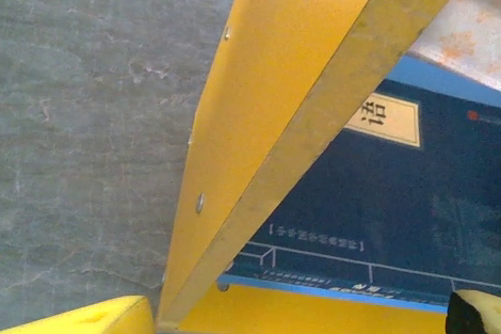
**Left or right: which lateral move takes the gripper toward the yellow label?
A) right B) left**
A

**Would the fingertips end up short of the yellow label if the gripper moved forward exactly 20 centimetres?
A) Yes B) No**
B

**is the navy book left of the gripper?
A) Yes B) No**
B

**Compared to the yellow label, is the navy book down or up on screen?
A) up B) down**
B

